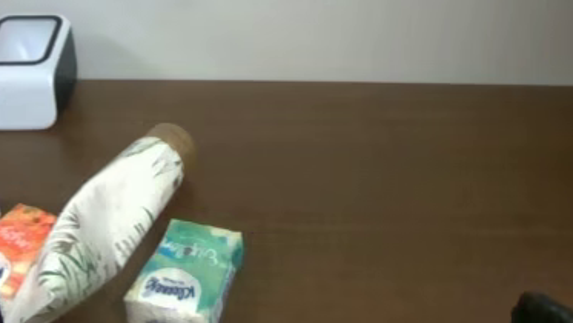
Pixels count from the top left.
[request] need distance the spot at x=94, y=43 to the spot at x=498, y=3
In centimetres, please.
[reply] 48.6 cm.
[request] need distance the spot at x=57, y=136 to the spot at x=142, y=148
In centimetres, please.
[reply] 16.5 cm.
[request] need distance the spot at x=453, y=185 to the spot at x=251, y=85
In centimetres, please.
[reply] 27.9 cm.
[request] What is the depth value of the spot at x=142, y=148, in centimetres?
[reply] 38.3 cm.
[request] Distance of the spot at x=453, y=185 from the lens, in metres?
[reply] 0.444 m.
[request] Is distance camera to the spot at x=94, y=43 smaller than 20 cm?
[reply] No.
